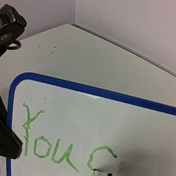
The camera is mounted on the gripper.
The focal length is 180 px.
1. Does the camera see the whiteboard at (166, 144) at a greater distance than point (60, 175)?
No
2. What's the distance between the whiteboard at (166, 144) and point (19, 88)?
Approx. 12.6 cm
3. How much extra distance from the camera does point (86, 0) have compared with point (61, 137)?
Approx. 50.2 cm
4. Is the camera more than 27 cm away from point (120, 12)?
Yes
